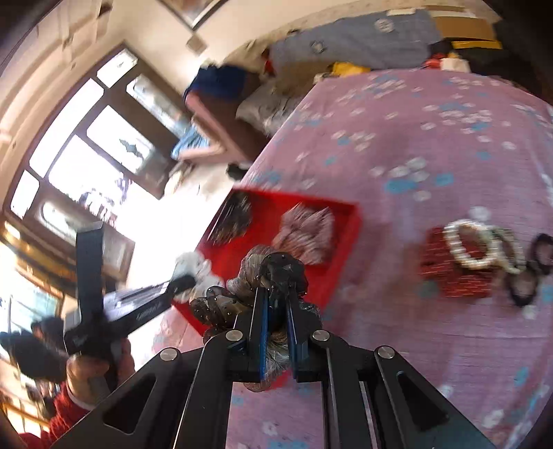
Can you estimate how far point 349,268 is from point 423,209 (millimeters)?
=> 122 millimetres
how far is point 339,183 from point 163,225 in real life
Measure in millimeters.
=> 2705 millimetres
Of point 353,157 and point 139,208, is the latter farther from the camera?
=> yep
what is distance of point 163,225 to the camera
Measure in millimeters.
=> 2527 millimetres
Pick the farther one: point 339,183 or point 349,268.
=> point 339,183
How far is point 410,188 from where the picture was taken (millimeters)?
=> 235 millimetres
